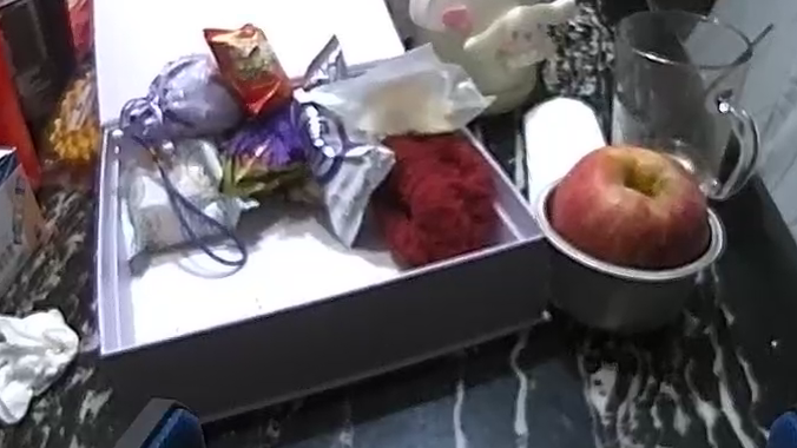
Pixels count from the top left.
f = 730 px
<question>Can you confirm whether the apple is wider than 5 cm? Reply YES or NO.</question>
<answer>YES</answer>
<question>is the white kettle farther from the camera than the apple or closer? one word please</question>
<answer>farther</answer>
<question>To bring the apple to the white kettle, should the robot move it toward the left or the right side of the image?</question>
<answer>left</answer>
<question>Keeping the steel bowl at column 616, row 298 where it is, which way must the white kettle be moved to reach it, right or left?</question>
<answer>right</answer>
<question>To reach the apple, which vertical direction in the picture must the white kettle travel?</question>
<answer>down</answer>
